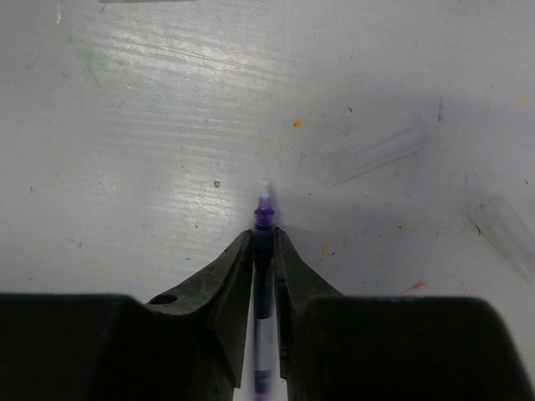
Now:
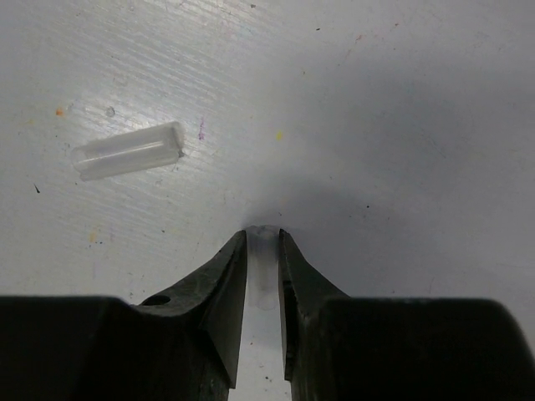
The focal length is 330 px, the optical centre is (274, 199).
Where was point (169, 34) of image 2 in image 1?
[407, 23]
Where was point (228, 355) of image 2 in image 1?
on the gripper
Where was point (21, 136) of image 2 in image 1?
[257, 156]
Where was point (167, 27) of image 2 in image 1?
[406, 16]
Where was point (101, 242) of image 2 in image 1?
[333, 253]
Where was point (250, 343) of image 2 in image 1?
hidden
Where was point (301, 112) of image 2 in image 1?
out of view
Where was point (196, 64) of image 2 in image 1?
[434, 46]
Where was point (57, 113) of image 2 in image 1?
[294, 125]
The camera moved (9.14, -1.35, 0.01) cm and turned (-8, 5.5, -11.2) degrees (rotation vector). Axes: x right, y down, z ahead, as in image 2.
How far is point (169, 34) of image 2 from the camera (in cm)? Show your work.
In image 1: (407, 23)
Lens distortion: small
Corrected for the turn = (407, 23) rotated by (8, -5.5, 11.2) degrees = (418, -4)
Disparity in x = 418 - 169 = 249 px
Pixels from centre = 418 - 274 = 144 px
Depth = (focal length × move right - pixels from centre × move ahead) / disparity = (330 × 9.14 - 144 × 0.01) / 249 = (3016.2 - 1.44) / 249 = 3014.76 / 249 = 12.1 cm
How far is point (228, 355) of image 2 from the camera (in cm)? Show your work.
In image 1: it moves with the camera, so can't triangulate
Depth ≈ 10.2 cm
